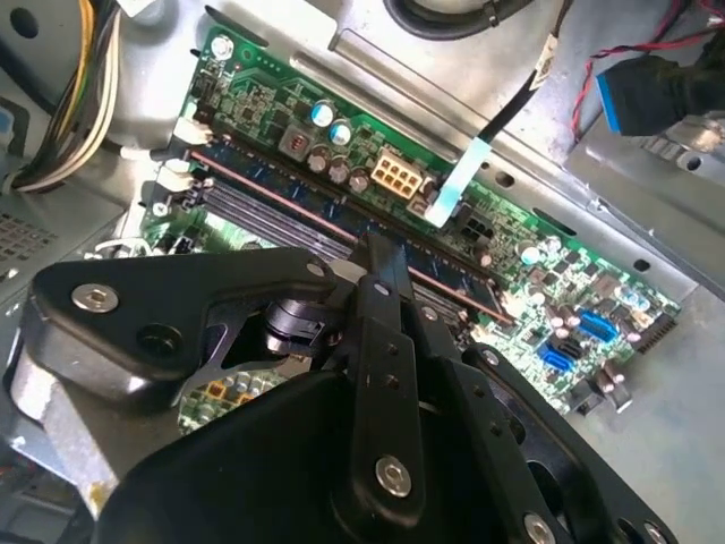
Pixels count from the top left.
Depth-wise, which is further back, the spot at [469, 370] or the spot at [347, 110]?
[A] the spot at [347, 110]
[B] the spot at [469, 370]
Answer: A
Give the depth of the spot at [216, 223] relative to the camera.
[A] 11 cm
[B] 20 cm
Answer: B
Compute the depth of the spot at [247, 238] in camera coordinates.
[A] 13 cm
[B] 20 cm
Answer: B
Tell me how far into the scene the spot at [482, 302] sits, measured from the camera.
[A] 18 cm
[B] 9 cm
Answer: A
